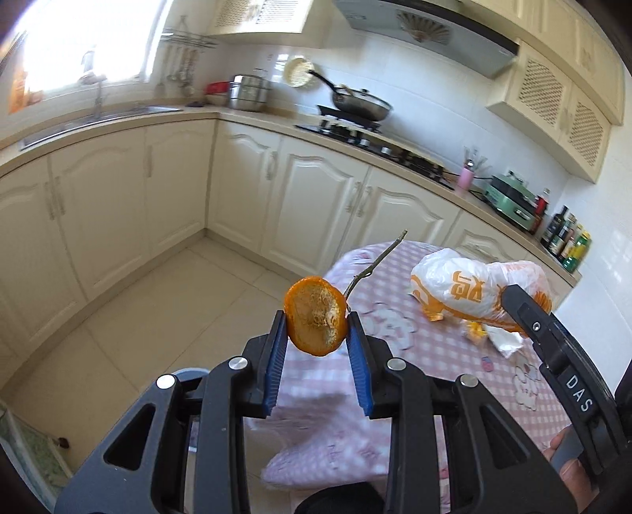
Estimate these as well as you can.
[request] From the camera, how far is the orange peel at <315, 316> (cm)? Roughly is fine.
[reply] About 11 cm.
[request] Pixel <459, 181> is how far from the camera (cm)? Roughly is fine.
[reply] It's 115 cm away.
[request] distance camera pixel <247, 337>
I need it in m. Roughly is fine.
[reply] Around 1.02 m.
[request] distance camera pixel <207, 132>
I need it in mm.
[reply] It's about 1038 mm away.
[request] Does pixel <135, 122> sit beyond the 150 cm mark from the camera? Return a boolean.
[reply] False
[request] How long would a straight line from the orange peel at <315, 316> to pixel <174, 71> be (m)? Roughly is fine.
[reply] ~1.81 m
